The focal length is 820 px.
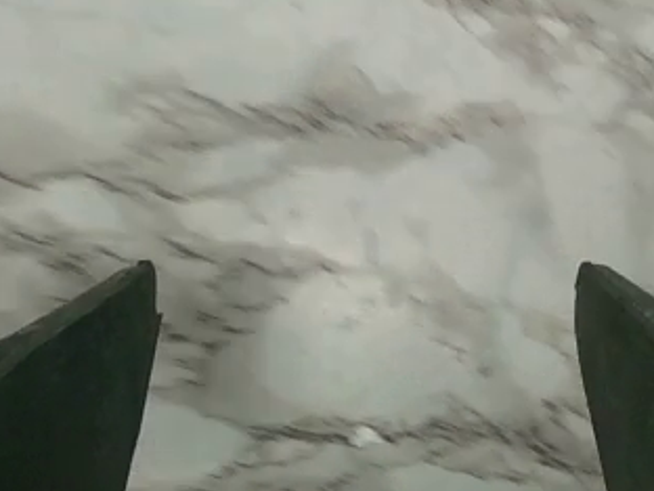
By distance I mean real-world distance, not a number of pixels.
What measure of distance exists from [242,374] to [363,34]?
109 millimetres

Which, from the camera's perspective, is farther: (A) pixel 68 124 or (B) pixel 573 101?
(B) pixel 573 101

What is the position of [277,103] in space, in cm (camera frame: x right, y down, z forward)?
(-1.4, -4.2, 24.5)

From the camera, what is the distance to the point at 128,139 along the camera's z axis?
232 mm

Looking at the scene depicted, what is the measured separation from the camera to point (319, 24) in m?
0.25

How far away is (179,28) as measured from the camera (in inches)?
9.30

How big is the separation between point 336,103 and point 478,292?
0.08m

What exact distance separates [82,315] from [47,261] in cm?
11.2

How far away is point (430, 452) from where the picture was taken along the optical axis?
261 millimetres

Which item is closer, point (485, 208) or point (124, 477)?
point (124, 477)

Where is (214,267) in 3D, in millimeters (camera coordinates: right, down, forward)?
(-32, 6, 240)

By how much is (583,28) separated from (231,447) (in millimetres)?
181

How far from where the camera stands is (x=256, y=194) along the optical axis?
24.4 centimetres

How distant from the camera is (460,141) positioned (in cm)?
26.3

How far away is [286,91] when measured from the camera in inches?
9.68

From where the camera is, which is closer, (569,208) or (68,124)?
(68,124)

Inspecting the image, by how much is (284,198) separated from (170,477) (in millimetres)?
84

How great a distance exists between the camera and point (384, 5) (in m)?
0.26

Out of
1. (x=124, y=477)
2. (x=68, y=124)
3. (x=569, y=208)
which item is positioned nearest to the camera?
(x=124, y=477)

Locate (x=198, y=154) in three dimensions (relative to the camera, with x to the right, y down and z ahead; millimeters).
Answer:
(-37, -26, 238)

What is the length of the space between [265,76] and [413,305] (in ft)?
0.28

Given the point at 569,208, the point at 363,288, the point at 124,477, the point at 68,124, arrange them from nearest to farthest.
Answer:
the point at 124,477 → the point at 68,124 → the point at 363,288 → the point at 569,208

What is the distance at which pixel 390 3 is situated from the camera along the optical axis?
25.6 cm
